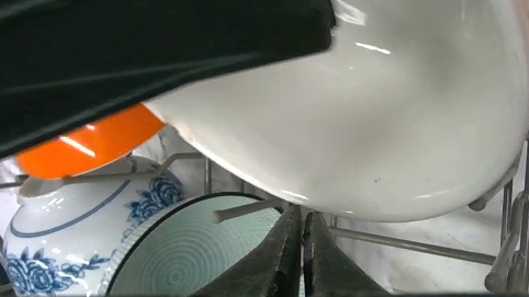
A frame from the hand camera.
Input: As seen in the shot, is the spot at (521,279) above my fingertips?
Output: no
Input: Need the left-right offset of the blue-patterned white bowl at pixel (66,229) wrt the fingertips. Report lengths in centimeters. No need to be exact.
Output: left: 13 centimetres
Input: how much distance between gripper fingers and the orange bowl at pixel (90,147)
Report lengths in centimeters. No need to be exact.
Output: around 14 centimetres
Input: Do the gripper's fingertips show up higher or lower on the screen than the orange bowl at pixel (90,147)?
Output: lower
